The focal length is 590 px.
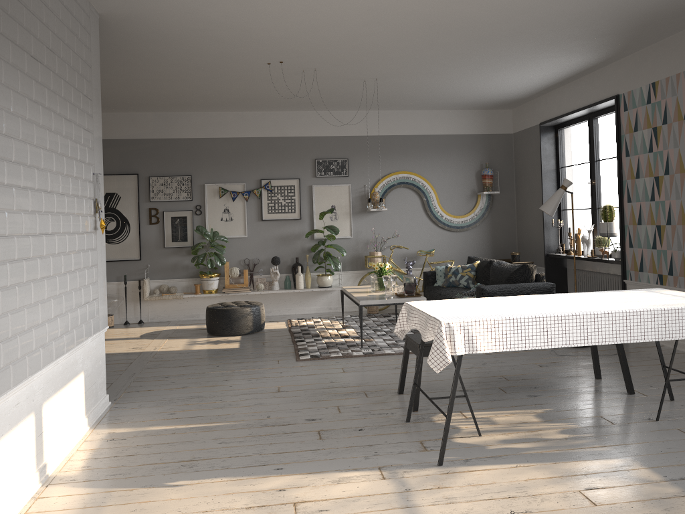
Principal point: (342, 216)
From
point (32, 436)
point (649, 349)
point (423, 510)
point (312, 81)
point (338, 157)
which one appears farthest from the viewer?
point (338, 157)

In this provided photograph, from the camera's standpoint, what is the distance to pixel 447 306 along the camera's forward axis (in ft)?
12.0

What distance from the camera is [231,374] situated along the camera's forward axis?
5311mm

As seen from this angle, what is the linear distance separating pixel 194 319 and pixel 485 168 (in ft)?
16.0

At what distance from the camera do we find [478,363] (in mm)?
5414

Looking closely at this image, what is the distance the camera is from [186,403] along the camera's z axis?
14.6ft

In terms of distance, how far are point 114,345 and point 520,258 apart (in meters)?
5.90

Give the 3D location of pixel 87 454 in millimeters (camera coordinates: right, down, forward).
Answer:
(-1523, 1417, 3531)

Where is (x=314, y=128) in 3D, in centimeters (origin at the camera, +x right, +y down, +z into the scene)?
(-42, -132, 881)

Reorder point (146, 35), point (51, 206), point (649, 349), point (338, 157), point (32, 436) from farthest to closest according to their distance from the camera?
1. point (338, 157)
2. point (649, 349)
3. point (146, 35)
4. point (51, 206)
5. point (32, 436)

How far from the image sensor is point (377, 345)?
20.4 feet

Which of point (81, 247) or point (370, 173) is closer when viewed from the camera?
point (81, 247)

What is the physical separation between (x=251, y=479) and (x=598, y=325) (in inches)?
80.7

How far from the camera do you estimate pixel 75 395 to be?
3788 millimetres

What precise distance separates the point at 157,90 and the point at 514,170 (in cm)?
539

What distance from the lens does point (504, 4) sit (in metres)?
4.66

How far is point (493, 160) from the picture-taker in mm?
9189

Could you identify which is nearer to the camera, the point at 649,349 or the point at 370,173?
the point at 649,349

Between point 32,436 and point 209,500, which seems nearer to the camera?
point 209,500

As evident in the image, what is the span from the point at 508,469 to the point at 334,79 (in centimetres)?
489

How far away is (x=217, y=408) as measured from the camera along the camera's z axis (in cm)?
432

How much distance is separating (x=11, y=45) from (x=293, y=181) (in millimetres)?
5906

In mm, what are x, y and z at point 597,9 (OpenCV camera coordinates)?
(2091, -1694, 4850)
